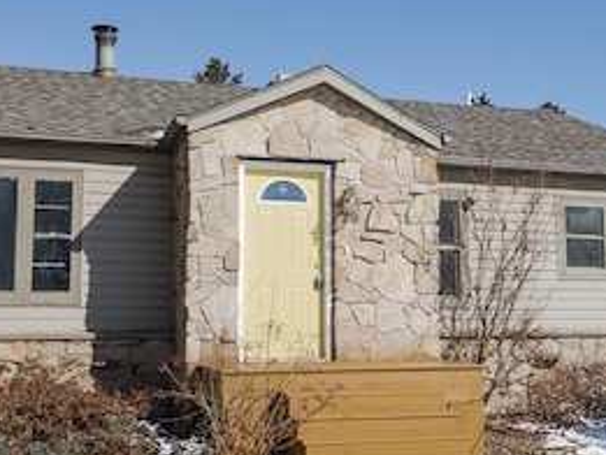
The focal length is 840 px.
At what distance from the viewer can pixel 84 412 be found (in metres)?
8.35

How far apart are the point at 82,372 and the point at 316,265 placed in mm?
2852

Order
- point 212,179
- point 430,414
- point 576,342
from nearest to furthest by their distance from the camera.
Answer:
point 430,414
point 212,179
point 576,342

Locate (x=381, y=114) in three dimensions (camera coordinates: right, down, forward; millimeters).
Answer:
(891, -1249, 9290)

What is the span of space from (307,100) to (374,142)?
2.86ft

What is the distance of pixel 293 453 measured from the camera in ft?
22.3

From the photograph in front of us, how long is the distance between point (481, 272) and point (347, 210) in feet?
8.03

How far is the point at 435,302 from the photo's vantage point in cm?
925

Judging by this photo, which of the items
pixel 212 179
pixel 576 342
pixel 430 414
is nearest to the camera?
pixel 430 414

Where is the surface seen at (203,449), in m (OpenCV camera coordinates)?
(-0.85, 1.93, 7.36)

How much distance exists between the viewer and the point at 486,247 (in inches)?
420

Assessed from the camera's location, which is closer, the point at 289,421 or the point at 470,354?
the point at 289,421

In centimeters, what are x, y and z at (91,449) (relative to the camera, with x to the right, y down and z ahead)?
(-184, 196, 755)

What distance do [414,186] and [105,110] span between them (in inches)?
167

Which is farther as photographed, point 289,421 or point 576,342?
point 576,342

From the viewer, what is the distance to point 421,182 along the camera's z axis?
9.37m

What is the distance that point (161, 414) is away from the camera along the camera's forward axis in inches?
366

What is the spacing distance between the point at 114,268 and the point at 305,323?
92.3 inches

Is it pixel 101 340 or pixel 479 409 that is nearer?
pixel 479 409

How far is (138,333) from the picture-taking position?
967cm

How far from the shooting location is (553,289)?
1091 centimetres

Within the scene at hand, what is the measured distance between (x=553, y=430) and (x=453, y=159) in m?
3.67

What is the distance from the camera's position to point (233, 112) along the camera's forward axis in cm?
895
